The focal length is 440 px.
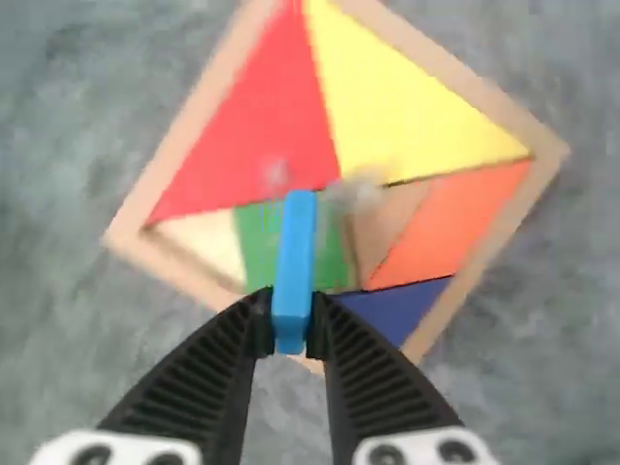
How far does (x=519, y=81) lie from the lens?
0.157m

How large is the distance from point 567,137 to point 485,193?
0.040 m

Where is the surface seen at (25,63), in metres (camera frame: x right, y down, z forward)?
(-0.097, -0.058, 0.152)

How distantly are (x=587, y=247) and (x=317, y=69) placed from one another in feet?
0.397

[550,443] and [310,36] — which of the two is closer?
[310,36]

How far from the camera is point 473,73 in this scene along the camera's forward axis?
0.148 metres

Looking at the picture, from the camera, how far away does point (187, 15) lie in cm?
15.1

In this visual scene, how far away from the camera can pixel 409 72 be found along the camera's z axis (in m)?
0.147

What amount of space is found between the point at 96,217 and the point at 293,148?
0.075m

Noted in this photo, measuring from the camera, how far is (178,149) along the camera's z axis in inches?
5.85

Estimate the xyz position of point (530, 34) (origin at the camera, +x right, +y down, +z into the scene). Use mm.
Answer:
(78, -70, 155)

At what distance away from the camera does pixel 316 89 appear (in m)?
0.147

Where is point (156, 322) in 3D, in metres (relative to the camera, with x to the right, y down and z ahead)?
(-0.057, 0.033, 0.165)

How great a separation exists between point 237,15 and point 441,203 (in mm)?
96

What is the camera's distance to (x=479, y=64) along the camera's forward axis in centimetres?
15.6

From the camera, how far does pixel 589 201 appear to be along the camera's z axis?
16.4cm

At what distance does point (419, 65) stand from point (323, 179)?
0.050 metres

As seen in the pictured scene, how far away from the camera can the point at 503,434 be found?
6.89 inches

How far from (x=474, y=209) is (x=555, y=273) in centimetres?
4.5
